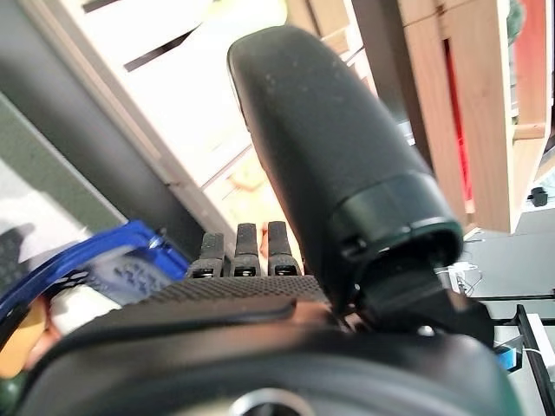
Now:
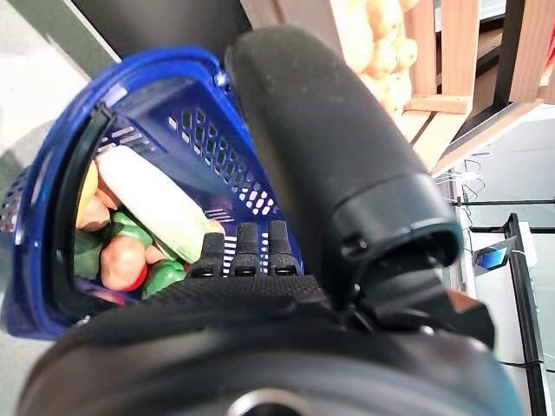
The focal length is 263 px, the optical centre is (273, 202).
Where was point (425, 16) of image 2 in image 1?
hidden
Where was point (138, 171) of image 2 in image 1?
[89, 308]
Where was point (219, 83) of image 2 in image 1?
[154, 245]
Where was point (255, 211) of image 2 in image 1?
hidden
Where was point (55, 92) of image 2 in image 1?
[37, 233]
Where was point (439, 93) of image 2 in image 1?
hidden
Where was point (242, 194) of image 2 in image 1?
hidden
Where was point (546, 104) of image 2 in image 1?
[481, 229]
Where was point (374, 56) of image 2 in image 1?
hidden
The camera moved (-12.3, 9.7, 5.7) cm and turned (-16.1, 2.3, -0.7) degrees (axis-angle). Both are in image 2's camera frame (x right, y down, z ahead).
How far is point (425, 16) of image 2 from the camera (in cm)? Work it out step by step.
Same point in image 1: hidden, so can't triangulate
Depth by eye ≈ 48.5 cm
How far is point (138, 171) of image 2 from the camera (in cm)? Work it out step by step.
Same point in image 1: (89, 308)
Lens distortion: small
With the camera's turn undone = (89, 308) rotated by (16.1, -2.3, 0.7) degrees = (85, 229)
Shift in y = 229 - 171 = 58 px
Pixels from centre = 229 - 202 = 27 px
Depth = (focal length · move down - pixels from centre · move ahead) / shift = (263 · 9.7 - 27 · 5.7) / 58 = (2551.1 - 153.9) / 58 = 2397.2 / 58 = 41.3 cm
